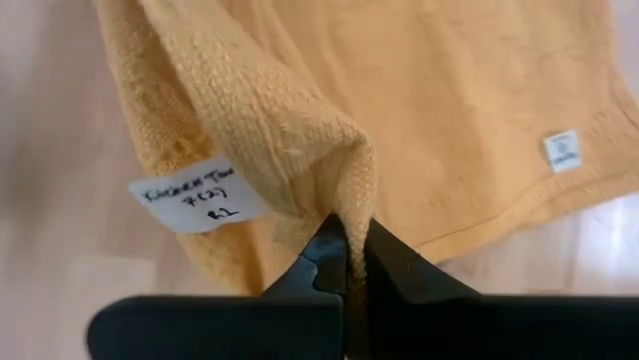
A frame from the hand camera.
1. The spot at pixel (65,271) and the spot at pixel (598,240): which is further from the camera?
spot at pixel (598,240)
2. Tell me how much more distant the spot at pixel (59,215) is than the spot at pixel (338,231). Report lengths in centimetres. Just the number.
8.3
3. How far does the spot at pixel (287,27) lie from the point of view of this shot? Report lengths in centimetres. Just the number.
20.3
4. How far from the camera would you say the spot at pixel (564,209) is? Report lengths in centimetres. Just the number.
25.9
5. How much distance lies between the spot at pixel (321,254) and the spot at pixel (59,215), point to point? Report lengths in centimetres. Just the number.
17.3
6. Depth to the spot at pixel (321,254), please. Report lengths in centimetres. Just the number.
7.5
